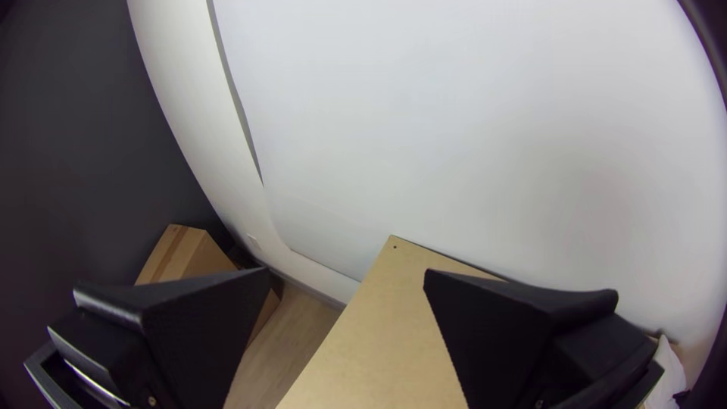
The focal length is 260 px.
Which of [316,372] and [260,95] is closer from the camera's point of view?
[316,372]

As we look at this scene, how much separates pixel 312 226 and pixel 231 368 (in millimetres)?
731

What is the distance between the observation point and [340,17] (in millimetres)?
312

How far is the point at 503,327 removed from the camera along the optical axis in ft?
0.173

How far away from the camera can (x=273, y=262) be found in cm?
133.1

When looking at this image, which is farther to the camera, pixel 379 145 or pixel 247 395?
pixel 247 395

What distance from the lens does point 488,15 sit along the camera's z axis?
214 mm

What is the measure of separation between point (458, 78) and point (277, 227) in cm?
80.3

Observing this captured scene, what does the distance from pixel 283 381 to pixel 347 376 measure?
1.017 meters

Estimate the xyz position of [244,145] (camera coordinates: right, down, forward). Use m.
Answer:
(-0.286, -0.174, 0.684)

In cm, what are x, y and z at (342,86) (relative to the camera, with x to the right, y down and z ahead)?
(-0.7, -20.1, 40.3)

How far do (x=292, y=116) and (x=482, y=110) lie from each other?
0.366m

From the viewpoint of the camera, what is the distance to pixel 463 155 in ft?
1.230

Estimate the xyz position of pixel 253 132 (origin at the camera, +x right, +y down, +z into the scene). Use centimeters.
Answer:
(-23.8, -19.2, 61.8)

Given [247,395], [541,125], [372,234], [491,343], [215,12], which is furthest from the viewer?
[247,395]

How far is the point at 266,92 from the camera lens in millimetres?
498

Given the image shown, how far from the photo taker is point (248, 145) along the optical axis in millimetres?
669

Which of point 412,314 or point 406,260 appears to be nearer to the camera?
point 412,314

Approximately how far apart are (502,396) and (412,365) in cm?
42.2

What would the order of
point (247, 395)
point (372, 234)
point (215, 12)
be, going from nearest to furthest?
point (215, 12)
point (372, 234)
point (247, 395)

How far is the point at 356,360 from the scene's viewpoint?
41.0 centimetres

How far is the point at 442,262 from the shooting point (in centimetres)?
53.1

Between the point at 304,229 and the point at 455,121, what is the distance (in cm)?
60.8
